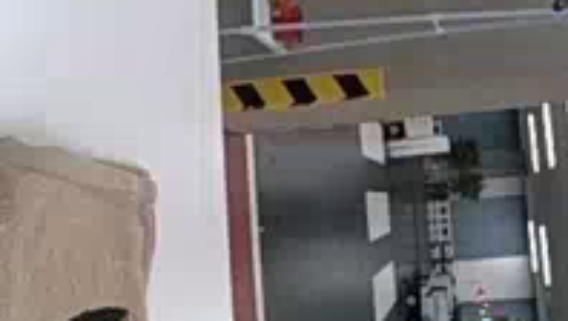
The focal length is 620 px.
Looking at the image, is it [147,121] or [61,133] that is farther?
[147,121]

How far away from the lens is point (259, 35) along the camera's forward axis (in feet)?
6.353

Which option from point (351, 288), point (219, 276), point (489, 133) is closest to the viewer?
point (219, 276)

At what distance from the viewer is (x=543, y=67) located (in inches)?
77.73

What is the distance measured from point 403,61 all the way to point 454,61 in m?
0.178

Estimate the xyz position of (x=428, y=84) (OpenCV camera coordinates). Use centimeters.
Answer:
(50.3, -26.4, 209.9)

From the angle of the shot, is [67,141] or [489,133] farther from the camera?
[489,133]

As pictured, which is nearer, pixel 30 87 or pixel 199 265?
pixel 30 87

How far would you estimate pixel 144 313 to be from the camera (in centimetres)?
44.3

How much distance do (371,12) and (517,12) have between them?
1.797 feet

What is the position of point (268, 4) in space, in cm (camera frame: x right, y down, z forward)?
(-4.4, -50.0, 200.0)

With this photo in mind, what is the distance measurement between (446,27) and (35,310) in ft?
6.455

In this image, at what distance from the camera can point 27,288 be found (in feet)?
1.118

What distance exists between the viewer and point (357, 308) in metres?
5.685

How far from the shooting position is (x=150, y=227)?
0.447 metres

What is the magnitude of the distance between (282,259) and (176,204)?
318.5 cm

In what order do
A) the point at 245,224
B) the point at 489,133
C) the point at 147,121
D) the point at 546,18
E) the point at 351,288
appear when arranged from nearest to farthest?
the point at 147,121 < the point at 546,18 < the point at 245,224 < the point at 351,288 < the point at 489,133

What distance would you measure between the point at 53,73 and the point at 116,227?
0.345 ft

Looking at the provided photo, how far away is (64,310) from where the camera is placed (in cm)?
37.0

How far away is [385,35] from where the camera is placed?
6.933ft

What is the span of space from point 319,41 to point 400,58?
11.23 inches

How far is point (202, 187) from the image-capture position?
573 millimetres

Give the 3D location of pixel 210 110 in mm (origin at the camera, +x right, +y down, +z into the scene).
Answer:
(-66, -48, 605)
